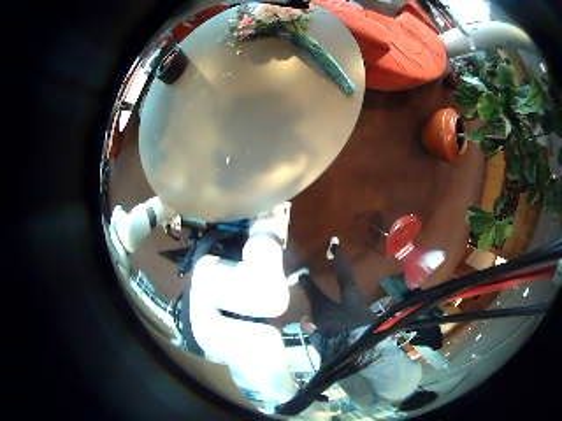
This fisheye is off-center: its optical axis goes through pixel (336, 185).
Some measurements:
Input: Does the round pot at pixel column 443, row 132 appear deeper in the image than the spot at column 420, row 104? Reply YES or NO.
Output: NO
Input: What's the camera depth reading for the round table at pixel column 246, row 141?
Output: The picture puts the round table at pixel column 246, row 141 at a depth of 0.289 meters.
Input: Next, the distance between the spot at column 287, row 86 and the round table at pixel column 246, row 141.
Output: In the real scene, the spot at column 287, row 86 and the round table at pixel column 246, row 141 are separated by 0.185 meters, point to point.
